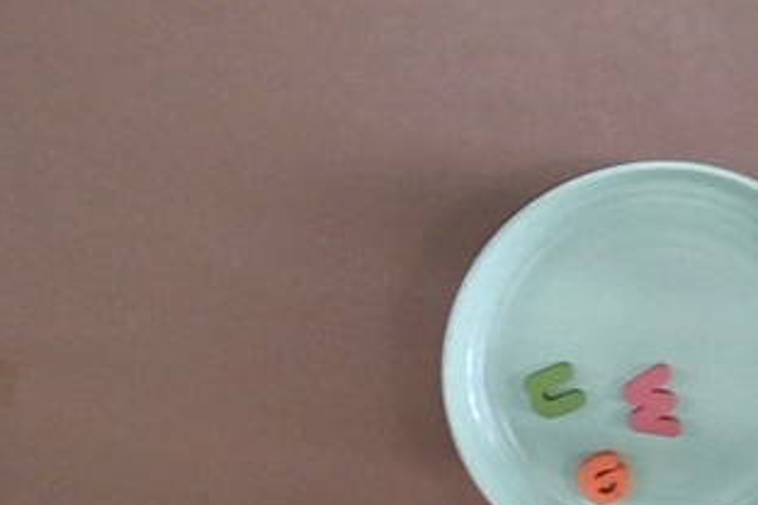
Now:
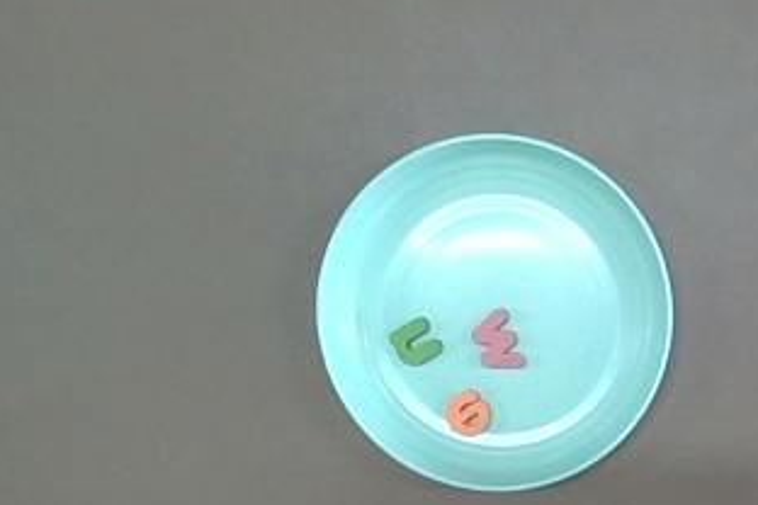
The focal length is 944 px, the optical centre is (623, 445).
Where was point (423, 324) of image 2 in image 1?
[566, 370]
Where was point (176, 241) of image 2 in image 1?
[269, 228]
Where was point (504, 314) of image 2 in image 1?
[665, 371]
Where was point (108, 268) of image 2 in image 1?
[182, 250]
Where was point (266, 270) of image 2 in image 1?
[378, 278]
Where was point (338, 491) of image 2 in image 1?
out of view
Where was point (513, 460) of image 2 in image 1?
out of view
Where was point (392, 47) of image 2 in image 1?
[572, 16]
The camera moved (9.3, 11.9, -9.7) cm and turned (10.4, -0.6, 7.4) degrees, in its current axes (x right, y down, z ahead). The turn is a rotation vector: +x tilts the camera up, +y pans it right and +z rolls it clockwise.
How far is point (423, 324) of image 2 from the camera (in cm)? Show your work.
Same point in image 1: (566, 370)
Lens distortion: small
Corrected for the turn = (566, 370) rotated by (-10.4, 0.6, -7.4) degrees = (578, 549)
Parallax in y = 549 - 324 = 225 px
Pixels from centre = 549 - 445 = 104 px
Depth = (focal length × move down - pixels from centre × move ahead) / parallax = (944 × 11.9 - 104 × (-9.7)) / 225 = (11233.6 - (-1008.8)) / 225 = 12242.4 / 225 = 54.4 cm
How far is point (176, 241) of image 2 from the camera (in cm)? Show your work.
Same point in image 1: (269, 228)
Lens distortion: small
Corrected for the turn = (269, 228) rotated by (-10.4, 0.6, -7.4) degrees = (274, 448)
Parallax in y = 448 - 241 = 207 px
Pixels from centre = 448 - 445 = 3 px
Depth = (focal length × move down - pixels from centre × move ahead) / parallax = (944 × 11.9 - 3 × (-9.7)) / 207 = (11233.6 - (-29.1)) / 207 = 11262.7 / 207 = 54.4 cm
